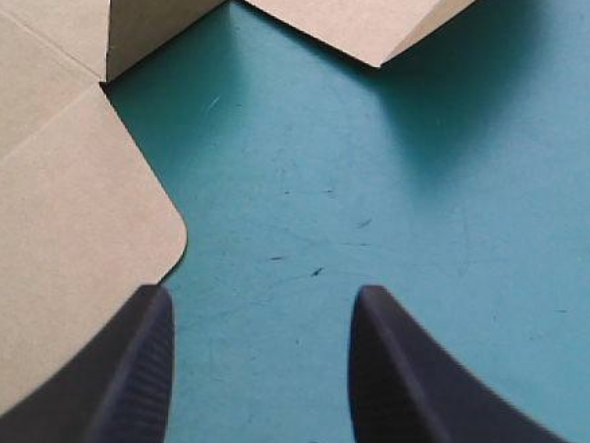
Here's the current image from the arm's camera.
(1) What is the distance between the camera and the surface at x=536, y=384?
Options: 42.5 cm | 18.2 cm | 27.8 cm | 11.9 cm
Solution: 27.8 cm
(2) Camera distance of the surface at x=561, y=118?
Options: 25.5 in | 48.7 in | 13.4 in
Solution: 13.4 in
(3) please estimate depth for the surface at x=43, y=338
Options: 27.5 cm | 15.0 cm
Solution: 27.5 cm
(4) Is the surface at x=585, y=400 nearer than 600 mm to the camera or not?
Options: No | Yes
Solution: Yes
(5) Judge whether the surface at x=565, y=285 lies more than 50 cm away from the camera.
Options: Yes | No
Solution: No
